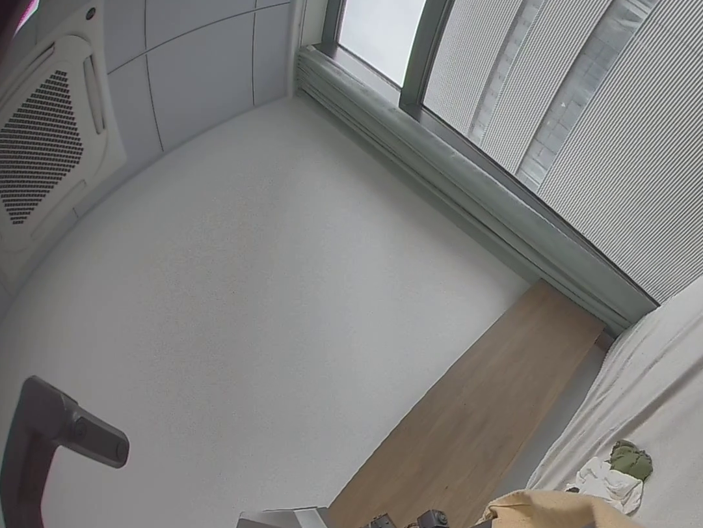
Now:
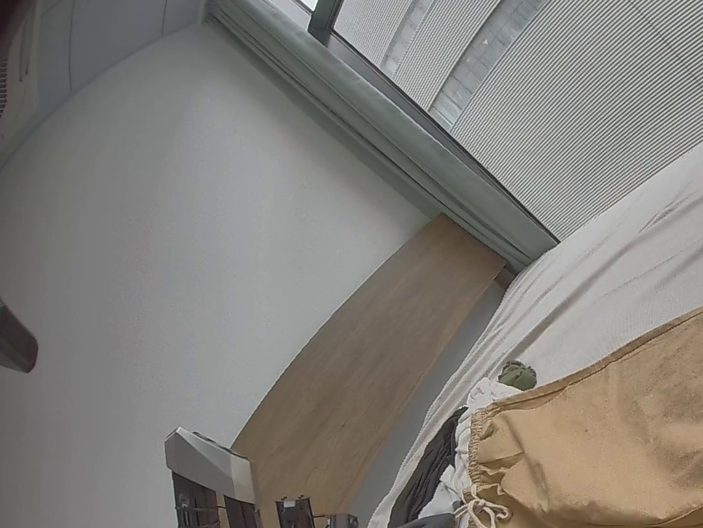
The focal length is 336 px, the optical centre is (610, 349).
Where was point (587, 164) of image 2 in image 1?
[683, 226]
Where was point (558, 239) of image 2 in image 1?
[657, 301]
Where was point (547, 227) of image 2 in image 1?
[645, 289]
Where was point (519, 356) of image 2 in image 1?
[629, 435]
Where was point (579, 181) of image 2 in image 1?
[676, 244]
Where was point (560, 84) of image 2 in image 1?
[651, 148]
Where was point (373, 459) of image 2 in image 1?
[474, 523]
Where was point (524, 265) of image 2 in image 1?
[623, 328]
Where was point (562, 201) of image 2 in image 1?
[658, 262]
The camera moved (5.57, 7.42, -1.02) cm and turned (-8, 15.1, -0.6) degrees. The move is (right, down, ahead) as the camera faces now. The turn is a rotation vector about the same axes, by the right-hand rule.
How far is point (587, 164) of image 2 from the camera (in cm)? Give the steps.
Match in image 1: (683, 226)
Lens distortion: too large to triangulate
Estimated depth ≈ 124.0 cm
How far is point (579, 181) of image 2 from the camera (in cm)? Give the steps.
Match in image 1: (676, 244)
Lens distortion: too large to triangulate
Estimated depth ≈ 129.9 cm
